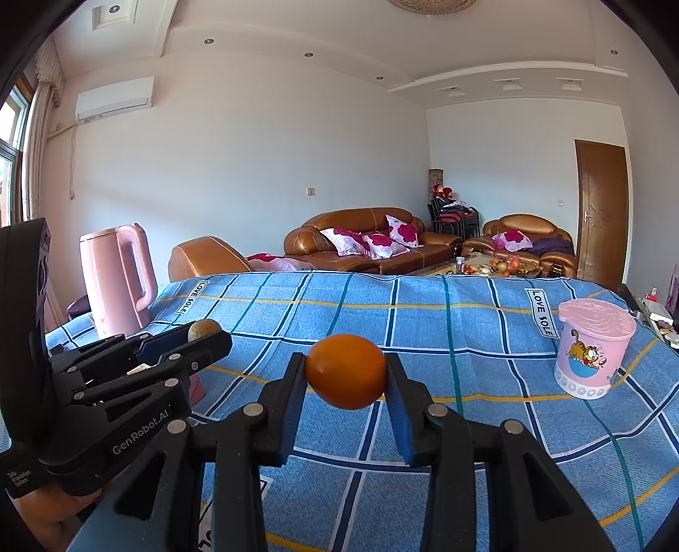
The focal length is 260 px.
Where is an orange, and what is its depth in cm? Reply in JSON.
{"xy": [345, 368], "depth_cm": 10.3}
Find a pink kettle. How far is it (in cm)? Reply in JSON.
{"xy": [121, 292], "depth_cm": 36.9}
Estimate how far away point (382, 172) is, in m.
3.376
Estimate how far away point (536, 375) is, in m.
0.227
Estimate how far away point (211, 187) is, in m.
2.064
